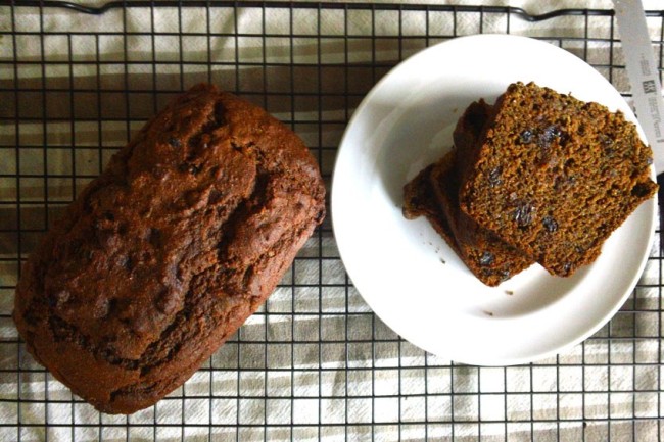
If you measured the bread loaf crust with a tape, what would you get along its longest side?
180 millimetres.
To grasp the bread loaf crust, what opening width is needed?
110 millimetres.
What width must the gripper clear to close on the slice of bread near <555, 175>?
97 millimetres.
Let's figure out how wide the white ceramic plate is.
202 millimetres.
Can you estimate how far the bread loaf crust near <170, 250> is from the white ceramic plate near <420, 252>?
174 millimetres.
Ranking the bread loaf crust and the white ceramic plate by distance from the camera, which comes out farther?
The white ceramic plate.
